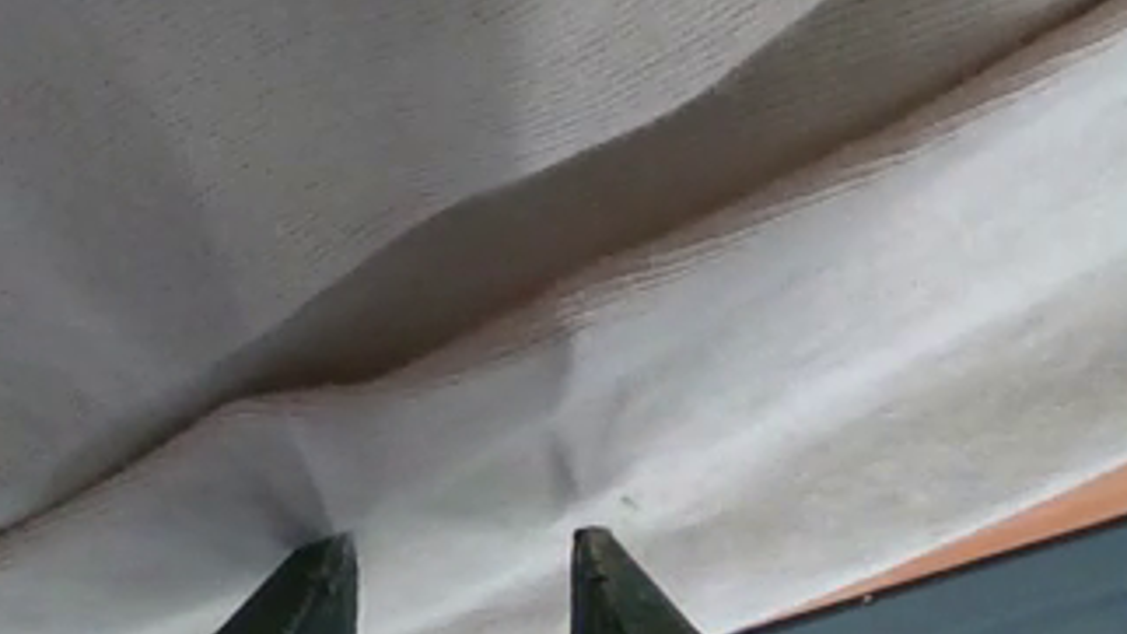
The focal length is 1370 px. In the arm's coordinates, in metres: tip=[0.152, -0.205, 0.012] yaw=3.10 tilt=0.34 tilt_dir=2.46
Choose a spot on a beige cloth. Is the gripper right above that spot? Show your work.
Beige cloth: at (138, 61)
Spot straight below the gripper: (455, 549)
Offset right in the picture ≈ -0.016 m
Offset up in the picture ≈ 0.082 m
Picture right, in the arm's axes = (cos(yaw), sin(yaw)) = (cos(3.10), sin(3.10)) = (-0.999, 0.042)
Picture up, in the arm's axes = (-sin(yaw), cos(yaw)) = (-0.042, -0.999)
Move = offset right · picture right + offset up · picture up = -0.016 · (-0.999, 0.042) + 0.082 · (-0.042, -0.999) = (0.013, -0.083) m
Goal = tip + move = (0.152, -0.205) + (0.013, -0.083) = (0.165, -0.288) m
Distance to move = √(0.013² + (-0.083)²) = 0.084 m
Lined up (within 0.02 m)? 0.084 ≥ 0.02, so no
